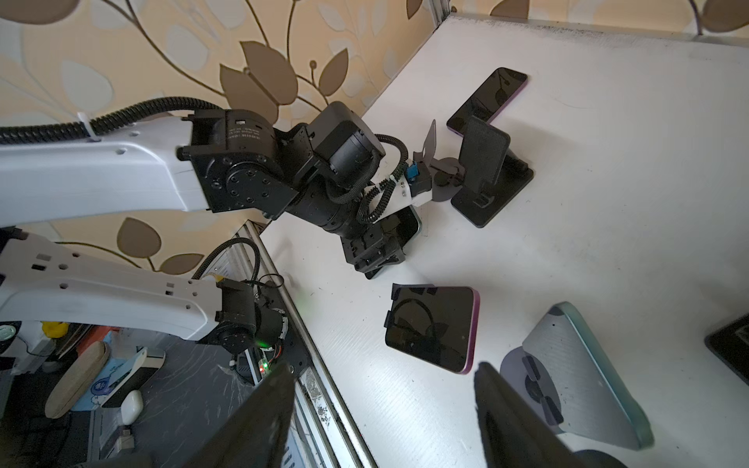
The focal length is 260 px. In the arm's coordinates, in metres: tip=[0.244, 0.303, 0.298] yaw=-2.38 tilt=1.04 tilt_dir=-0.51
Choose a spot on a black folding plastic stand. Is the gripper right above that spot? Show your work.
Black folding plastic stand: at (497, 174)
Going straight down, the gripper lands at: (486, 385)
Offset right in the image ≈ 0.063 m
Offset up in the image ≈ 0.221 m
Image right, in the arm's axes = (cos(yaw), sin(yaw)) = (cos(-2.38), sin(-2.38)) = (-0.724, -0.690)
Image up, in the arm's axes = (-sin(yaw), cos(yaw)) = (0.690, -0.724)
Move = offset right × image right + offset up × image up = 0.063 × (-0.724, -0.690) + 0.221 × (0.690, -0.724) = (0.107, -0.203) m
New position = tip + move = (0.244, 0.303) + (0.107, -0.203) = (0.351, 0.100) m
Distance to move = √(0.107² + (-0.203)²) = 0.229 m
Lined up (within 0.02 m)? 0.229 ≥ 0.02, so no
